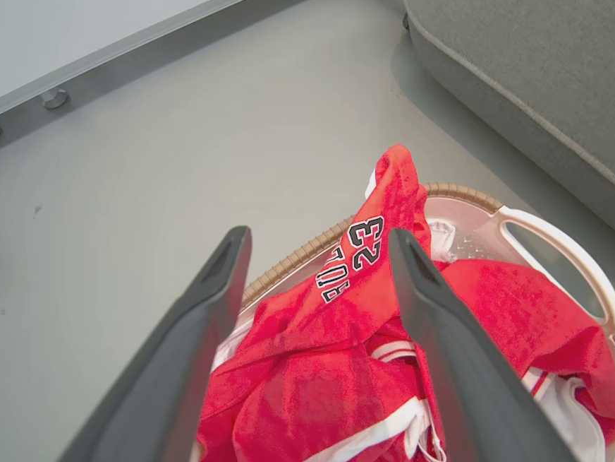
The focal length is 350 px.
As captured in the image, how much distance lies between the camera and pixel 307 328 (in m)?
0.240

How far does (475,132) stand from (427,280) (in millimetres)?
493

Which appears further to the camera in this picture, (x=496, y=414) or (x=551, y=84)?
(x=551, y=84)

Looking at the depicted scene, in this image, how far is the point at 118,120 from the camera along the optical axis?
538mm

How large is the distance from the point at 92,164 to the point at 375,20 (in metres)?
0.531

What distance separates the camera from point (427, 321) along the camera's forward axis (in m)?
0.083

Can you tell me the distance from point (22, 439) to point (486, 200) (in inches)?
21.32

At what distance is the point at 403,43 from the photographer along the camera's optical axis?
583 mm

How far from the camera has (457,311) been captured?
0.081 metres

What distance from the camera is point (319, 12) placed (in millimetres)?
631

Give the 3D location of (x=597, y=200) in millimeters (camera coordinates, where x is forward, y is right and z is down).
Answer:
(368, 325, -34)

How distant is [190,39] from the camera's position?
611 mm

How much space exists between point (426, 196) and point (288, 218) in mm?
212

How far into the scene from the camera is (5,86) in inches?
17.70

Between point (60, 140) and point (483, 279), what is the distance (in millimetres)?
610

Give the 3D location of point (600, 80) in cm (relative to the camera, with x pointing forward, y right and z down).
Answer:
(29.4, 26.2, -13.5)

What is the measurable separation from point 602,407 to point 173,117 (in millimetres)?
603

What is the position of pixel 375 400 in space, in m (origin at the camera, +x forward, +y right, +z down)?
(0.220, 0.045, 0.112)

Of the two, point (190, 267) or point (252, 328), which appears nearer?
point (252, 328)

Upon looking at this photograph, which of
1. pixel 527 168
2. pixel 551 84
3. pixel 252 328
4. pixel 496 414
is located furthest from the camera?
pixel 527 168

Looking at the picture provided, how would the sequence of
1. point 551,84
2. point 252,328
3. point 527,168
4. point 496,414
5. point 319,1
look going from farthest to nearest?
1. point 319,1
2. point 527,168
3. point 551,84
4. point 252,328
5. point 496,414

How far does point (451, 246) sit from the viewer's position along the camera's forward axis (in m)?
0.333
